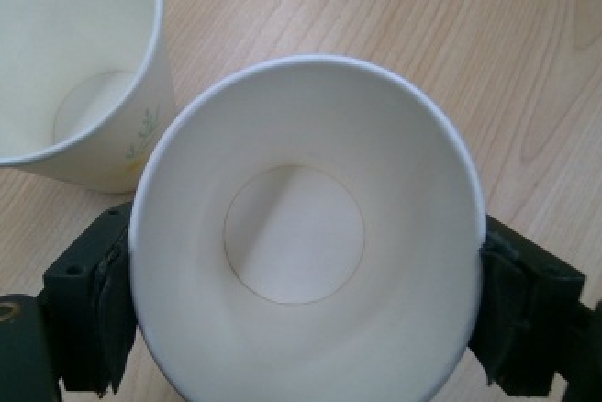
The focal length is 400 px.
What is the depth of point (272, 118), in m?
0.100
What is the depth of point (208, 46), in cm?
17.7
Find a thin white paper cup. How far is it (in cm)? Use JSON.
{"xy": [307, 248], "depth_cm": 14.3}
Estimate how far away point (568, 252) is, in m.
0.162
